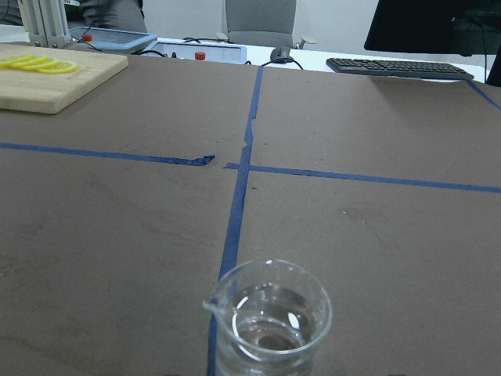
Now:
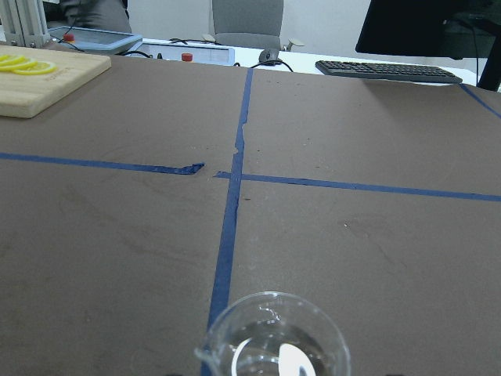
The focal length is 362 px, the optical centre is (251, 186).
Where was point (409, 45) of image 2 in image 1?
[417, 42]
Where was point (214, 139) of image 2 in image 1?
[225, 133]
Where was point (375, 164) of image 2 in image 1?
[377, 157]
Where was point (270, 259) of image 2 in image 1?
[273, 241]
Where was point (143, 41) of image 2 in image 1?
[158, 40]
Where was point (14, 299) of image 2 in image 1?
[47, 270]
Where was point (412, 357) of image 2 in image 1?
[398, 326]
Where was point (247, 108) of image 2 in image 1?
[257, 104]
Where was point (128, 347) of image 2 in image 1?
[146, 311]
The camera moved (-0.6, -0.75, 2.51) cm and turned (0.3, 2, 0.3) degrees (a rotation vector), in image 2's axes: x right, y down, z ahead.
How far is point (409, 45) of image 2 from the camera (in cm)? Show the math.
Match in image 1: (417, 42)
Lens distortion: small
Corrected for the turn = (417, 42) rotated by (-0.3, -2, -0.3) degrees = (401, 46)
Parallax in x = 401 - 409 = -8 px, too small to triangulate
Depth by eye ≈ 73.8 cm
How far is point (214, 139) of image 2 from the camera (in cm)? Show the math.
Match in image 1: (225, 133)
Lens distortion: small
Corrected for the turn = (225, 133) rotated by (-0.3, -2, -0.3) degrees = (212, 135)
Parallax in y = 135 - 139 = -4 px, too small to triangulate
Depth by eye ≈ 41.0 cm
